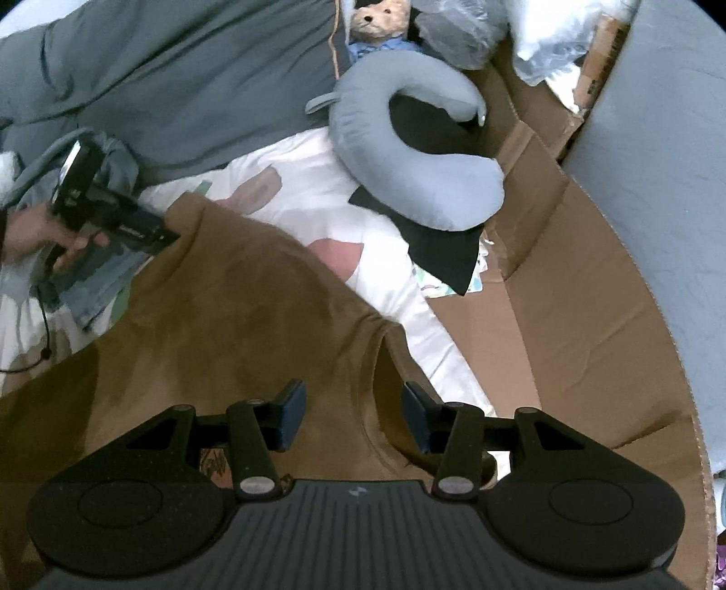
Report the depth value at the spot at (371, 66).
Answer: 38.7cm
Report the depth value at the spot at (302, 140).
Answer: 45.6cm
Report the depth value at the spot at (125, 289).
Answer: 37.3cm
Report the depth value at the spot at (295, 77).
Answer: 39.3cm
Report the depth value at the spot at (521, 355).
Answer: 43.7cm
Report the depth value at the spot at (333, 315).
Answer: 38.3cm
